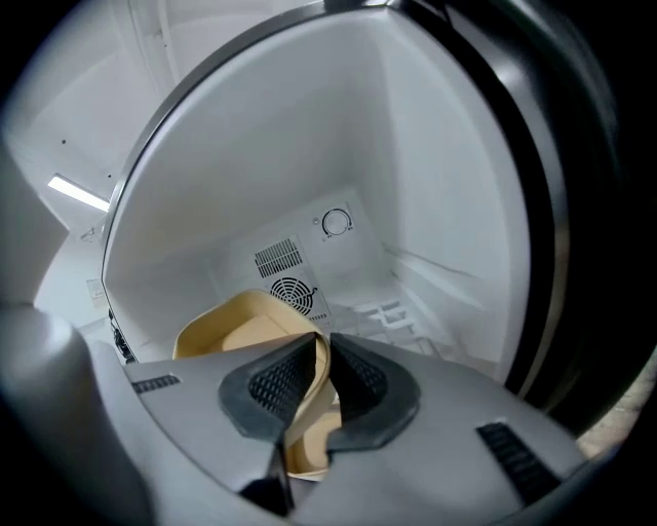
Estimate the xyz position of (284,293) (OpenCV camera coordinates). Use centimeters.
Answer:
(-7.7, 6.4, 27.4)

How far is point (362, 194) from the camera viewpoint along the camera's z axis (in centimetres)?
21.0

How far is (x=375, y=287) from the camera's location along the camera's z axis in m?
0.252

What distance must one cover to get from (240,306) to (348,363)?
13.6 centimetres

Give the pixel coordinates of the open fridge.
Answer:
[307,154]

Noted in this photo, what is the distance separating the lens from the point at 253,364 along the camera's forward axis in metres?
0.064

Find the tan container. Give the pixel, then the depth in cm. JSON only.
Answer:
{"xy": [231, 318], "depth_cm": 15.6}

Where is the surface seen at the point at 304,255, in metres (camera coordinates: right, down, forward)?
(-0.039, -0.005, 0.262)

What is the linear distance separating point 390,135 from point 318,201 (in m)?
0.178

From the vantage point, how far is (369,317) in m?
0.267

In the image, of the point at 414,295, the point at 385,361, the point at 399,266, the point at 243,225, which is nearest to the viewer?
the point at 385,361

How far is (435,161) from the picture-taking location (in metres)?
0.046

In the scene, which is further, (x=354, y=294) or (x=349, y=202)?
(x=354, y=294)

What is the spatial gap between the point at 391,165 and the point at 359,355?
11.2 cm

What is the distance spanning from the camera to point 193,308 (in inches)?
9.23

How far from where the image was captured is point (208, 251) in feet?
0.798

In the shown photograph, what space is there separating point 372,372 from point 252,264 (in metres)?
0.277

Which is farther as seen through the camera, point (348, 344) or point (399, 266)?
point (399, 266)

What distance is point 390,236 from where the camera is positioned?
0.494ft
